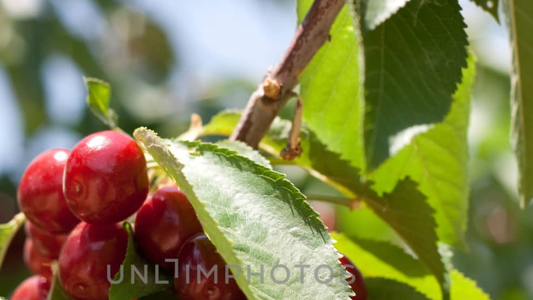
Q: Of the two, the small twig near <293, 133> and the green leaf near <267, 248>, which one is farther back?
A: the small twig
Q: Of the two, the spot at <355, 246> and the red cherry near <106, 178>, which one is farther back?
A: the spot at <355, 246>
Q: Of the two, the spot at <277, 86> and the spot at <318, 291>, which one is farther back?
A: the spot at <277, 86>
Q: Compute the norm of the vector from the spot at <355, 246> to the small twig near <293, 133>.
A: 4.8 cm
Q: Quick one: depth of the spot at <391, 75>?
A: 27.5 cm
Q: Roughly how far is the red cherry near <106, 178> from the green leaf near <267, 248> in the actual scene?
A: 5.4 cm
